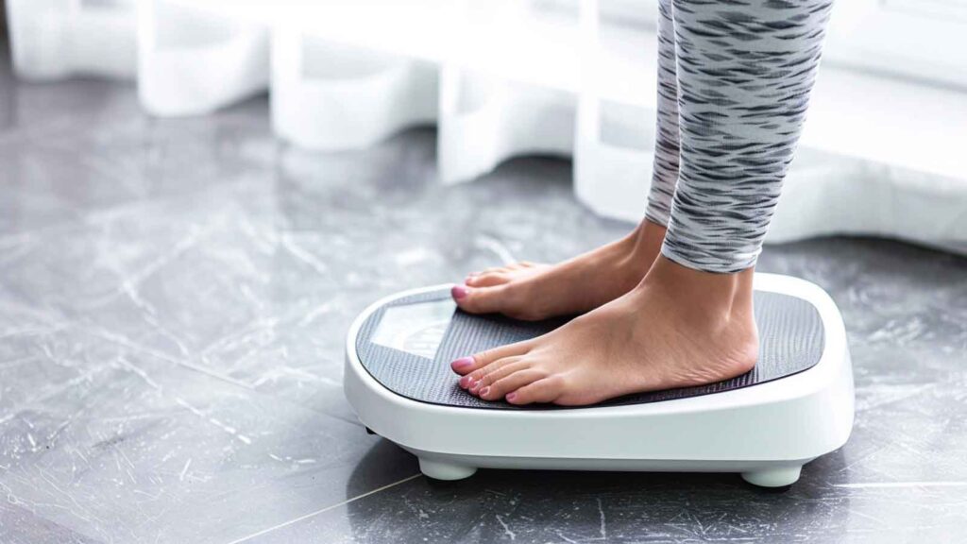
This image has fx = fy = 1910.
depth at the scale foot located at (x=773, y=476) - 1.47 meters
depth at the digital bathroom scale - 1.43 meters
real distance the scale foot located at (x=773, y=476) to the digital bathroom scale located at (x=611, y=429) - 0.14 meters
larger of pair the scale foot located at (x=773, y=476) and the digital bathroom scale - the digital bathroom scale
